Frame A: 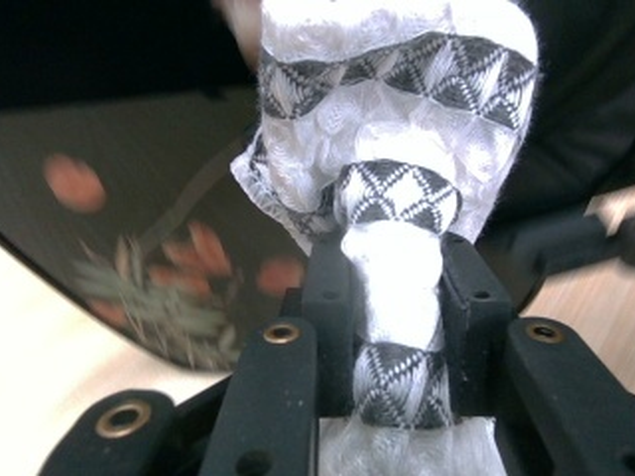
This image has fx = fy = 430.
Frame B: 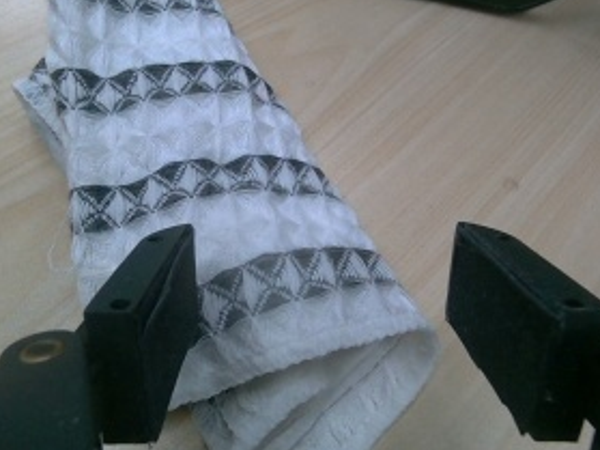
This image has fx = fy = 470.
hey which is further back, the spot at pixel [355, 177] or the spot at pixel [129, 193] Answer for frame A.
The spot at pixel [129, 193].
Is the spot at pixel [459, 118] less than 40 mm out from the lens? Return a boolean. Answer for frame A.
False
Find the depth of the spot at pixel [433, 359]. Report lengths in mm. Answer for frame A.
Approx. 75 mm.
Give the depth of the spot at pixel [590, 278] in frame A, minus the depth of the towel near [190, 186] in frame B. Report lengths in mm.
133 mm.
